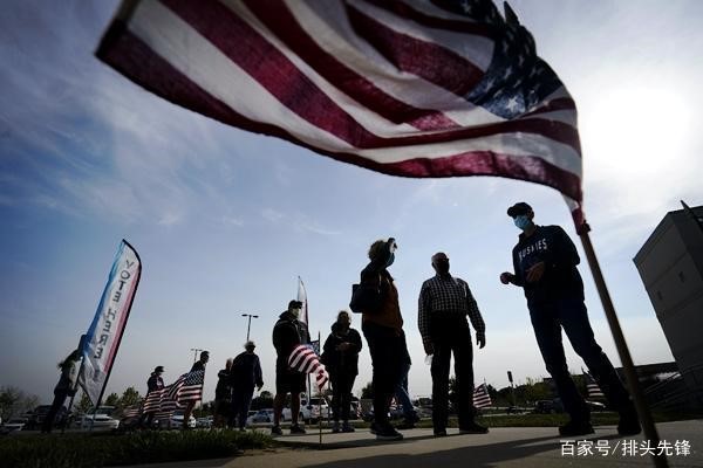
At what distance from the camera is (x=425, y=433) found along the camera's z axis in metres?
4.61

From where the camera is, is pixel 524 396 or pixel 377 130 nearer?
pixel 377 130

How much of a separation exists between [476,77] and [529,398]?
70.8 m

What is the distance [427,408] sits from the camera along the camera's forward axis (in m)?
47.8

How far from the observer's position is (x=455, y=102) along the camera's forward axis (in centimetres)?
221

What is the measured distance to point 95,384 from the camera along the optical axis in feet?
30.8

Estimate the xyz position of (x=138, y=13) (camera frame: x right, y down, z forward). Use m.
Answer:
(-0.71, -0.74, 1.34)

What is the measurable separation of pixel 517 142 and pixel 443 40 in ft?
2.21

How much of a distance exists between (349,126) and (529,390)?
72944 mm

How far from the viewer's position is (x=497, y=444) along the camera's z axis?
309cm

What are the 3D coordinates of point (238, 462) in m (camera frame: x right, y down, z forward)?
(-0.74, 1.50, 2.63)

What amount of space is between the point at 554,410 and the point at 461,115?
39.3 meters

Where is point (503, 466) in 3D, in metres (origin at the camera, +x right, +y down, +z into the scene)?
(0.76, 1.16, 2.01)

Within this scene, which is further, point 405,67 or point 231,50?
point 405,67

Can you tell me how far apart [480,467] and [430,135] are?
1.74 meters

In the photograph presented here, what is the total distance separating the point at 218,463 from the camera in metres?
2.60

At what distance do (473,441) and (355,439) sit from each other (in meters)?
1.39

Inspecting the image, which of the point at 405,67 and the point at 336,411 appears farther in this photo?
the point at 336,411

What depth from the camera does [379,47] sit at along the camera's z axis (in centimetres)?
200

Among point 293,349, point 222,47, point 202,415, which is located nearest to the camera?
point 222,47

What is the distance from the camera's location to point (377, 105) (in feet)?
6.97

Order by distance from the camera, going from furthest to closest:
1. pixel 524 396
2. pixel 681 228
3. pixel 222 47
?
pixel 524 396, pixel 681 228, pixel 222 47

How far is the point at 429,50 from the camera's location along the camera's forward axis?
6.93 feet
